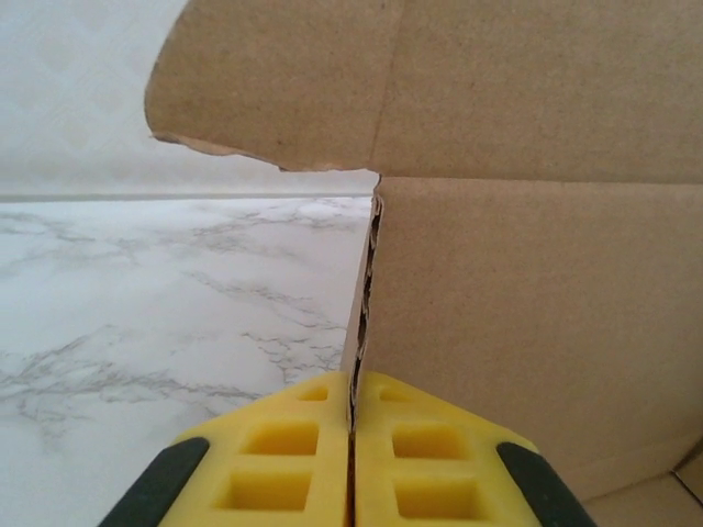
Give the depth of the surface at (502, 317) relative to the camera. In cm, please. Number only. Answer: 12.0
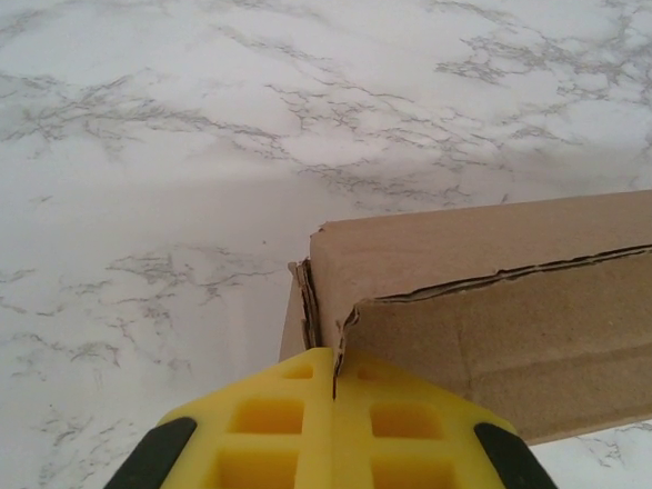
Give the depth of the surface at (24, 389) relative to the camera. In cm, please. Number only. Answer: 22.9
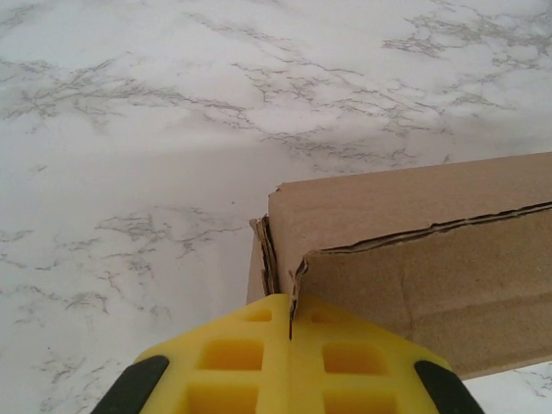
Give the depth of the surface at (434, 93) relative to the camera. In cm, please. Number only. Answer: 35.8
